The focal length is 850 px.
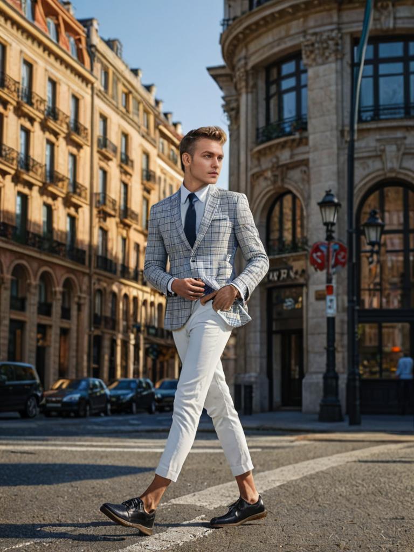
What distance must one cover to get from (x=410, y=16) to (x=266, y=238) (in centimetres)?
814

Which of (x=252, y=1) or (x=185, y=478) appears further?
(x=252, y=1)

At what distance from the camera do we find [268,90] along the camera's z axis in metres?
28.7

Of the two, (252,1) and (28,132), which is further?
(28,132)

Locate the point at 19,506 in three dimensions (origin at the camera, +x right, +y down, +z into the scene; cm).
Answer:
(-116, 143, 529)

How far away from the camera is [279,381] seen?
27.7m

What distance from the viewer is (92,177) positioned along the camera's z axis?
47.6m

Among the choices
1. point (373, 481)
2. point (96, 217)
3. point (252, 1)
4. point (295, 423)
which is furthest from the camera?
point (96, 217)

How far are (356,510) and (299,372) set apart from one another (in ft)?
72.8

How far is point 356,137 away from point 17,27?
20.5 m

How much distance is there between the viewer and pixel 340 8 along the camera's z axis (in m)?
26.2

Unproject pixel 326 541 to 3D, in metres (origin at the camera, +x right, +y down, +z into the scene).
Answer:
(0.60, 1.33, 4.27)

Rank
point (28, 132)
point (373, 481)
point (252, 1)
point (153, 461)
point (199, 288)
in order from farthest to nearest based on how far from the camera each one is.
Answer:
1. point (28, 132)
2. point (252, 1)
3. point (153, 461)
4. point (373, 481)
5. point (199, 288)

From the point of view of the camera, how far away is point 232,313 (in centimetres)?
459

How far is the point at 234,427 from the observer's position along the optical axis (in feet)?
15.2

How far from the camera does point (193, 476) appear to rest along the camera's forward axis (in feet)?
24.0

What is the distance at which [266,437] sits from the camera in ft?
46.4

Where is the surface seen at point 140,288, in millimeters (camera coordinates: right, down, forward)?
(-4454, 847, 57031)

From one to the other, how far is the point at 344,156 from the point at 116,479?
20179mm

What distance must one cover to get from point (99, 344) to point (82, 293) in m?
4.29

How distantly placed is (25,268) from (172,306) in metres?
35.4

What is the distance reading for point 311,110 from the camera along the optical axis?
86.8 ft

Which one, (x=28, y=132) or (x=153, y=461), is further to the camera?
(x=28, y=132)
